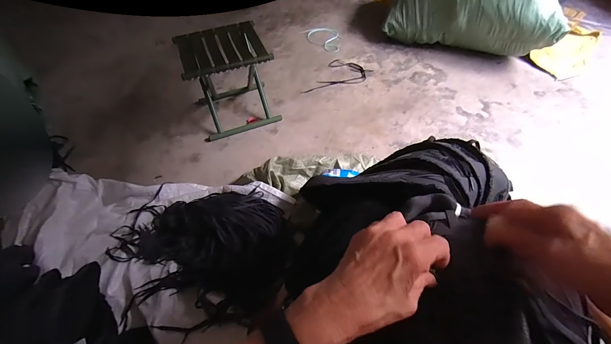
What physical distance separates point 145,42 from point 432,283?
1.817m

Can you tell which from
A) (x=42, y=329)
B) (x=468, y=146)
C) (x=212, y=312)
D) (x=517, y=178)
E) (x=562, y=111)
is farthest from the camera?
(x=562, y=111)

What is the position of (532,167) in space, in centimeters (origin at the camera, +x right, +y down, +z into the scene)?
(85.2, -1.6, 105.5)

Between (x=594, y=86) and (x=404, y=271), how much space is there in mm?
1743

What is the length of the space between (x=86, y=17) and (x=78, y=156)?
2.369 ft

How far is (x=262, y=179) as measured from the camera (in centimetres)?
89.5

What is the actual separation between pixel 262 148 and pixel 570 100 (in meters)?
1.386

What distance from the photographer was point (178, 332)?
2.236 feet

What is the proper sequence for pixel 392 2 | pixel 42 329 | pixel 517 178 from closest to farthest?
pixel 42 329 → pixel 517 178 → pixel 392 2

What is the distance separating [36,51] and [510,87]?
80.35 inches

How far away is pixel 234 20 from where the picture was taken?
1761mm

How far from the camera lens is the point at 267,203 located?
86.6cm

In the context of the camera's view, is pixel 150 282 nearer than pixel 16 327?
No

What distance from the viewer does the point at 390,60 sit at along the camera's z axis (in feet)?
4.719

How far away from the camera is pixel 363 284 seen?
22.6 cm

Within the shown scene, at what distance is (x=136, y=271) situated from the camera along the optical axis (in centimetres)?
78.5

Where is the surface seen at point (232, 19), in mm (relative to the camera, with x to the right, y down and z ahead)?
(-457, -955, 1758)

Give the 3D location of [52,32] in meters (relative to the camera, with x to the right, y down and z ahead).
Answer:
(-1.084, -0.597, 1.203)

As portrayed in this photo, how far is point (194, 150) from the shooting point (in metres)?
1.110

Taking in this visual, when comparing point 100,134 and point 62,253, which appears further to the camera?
point 100,134

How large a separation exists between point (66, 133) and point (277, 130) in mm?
897

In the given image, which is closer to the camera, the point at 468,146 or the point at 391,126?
the point at 468,146

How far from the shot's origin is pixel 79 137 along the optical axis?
1137 millimetres
